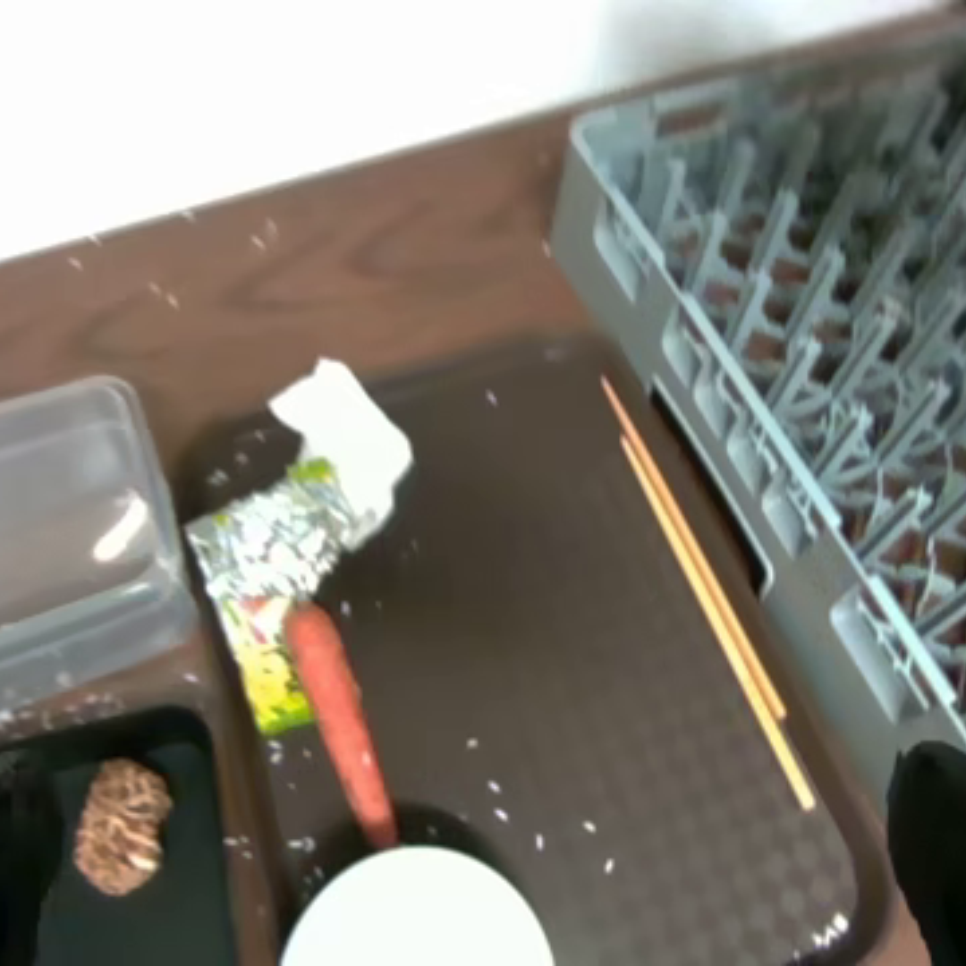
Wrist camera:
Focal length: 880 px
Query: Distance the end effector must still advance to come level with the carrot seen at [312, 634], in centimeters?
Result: 31.2
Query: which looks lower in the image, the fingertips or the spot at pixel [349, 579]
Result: the fingertips
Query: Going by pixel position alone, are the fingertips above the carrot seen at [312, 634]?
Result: no
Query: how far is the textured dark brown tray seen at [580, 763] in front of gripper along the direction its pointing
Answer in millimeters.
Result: 280
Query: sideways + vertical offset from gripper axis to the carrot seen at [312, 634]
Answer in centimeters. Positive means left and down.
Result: (8.7, 20.5)
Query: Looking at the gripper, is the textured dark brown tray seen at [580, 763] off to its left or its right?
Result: right
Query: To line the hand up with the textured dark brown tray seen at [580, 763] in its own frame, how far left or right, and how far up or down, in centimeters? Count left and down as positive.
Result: (-5.6, 26.4)
